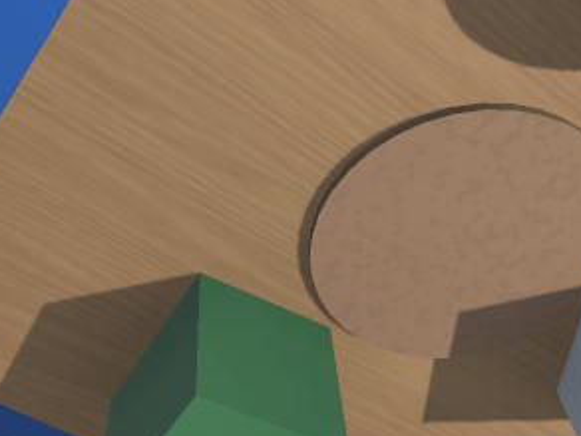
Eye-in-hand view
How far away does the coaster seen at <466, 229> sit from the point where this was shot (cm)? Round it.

~25cm

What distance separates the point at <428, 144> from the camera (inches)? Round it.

~9in

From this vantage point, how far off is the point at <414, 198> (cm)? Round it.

~24cm

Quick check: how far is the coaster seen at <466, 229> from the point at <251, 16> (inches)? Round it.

~4in

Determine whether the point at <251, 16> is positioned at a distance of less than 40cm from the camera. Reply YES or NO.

YES

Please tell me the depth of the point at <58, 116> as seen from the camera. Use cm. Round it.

~22cm

